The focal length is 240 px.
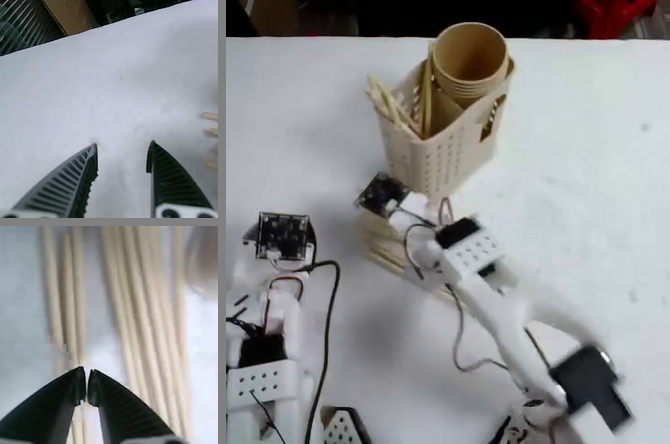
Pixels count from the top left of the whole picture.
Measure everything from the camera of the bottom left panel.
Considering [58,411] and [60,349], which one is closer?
[58,411]

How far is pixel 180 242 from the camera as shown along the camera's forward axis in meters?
0.128

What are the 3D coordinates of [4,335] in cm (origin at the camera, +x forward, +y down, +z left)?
(13.6, 0.0, 6.1)

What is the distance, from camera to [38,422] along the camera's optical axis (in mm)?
87

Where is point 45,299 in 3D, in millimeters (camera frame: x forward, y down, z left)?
(134, -20, 36)

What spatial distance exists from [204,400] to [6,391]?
12.5 centimetres

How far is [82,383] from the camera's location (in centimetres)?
12.3

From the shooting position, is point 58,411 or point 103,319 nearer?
point 58,411

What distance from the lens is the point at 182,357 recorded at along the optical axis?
14.6cm

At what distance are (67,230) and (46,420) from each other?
3.83 inches

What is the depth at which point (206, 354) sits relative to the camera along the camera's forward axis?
149mm

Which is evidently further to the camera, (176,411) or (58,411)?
(176,411)

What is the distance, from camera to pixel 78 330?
0.140m

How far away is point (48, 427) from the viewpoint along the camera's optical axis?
85 mm

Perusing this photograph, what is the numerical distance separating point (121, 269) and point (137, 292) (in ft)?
0.050

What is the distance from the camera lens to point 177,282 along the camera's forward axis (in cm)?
13.3

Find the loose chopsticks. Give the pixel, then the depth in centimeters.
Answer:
[134, 313], 13.6 centimeters

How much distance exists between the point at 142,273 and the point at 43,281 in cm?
5.6
